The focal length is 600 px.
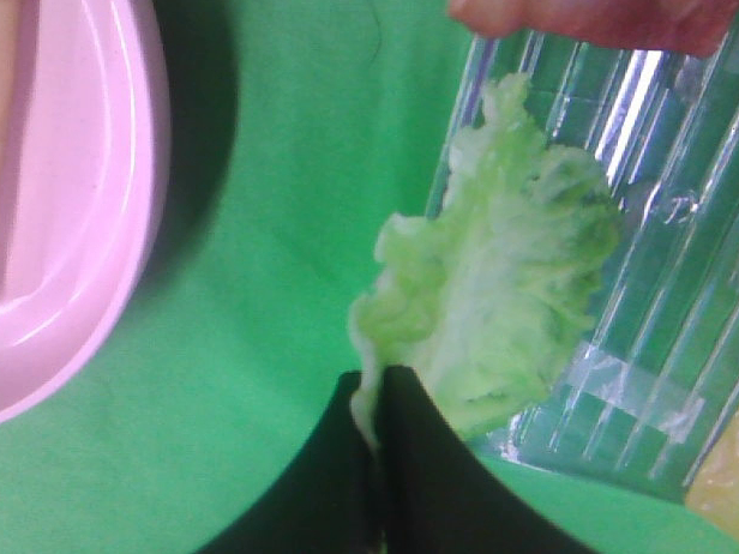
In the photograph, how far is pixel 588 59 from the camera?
0.15m

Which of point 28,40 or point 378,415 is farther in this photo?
point 28,40

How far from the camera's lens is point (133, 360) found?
198 mm

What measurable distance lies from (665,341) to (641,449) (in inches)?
1.53

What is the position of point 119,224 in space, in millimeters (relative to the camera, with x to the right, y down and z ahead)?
(-68, -14, 163)

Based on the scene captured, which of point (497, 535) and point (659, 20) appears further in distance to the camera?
point (659, 20)

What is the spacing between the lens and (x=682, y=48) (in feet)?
0.47

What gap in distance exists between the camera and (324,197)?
169mm

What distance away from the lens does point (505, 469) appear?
0.20m

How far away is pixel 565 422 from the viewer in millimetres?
191

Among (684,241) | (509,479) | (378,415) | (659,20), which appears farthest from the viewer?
(509,479)

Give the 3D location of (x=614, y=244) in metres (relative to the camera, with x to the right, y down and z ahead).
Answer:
(0.067, -0.009, 0.164)

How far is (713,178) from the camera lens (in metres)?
0.16

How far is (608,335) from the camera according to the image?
177 millimetres

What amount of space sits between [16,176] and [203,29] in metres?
0.07

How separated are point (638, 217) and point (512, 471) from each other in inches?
3.65

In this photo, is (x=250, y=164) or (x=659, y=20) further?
(x=250, y=164)

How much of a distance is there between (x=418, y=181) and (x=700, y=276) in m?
0.08

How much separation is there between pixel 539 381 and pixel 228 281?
96mm

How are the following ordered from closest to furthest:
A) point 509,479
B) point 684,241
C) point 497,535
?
1. point 497,535
2. point 684,241
3. point 509,479

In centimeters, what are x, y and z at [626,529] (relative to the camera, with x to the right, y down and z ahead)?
(8.6, 8.5, 20.7)

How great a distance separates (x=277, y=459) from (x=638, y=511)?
0.399 ft

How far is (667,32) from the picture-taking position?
14.2cm
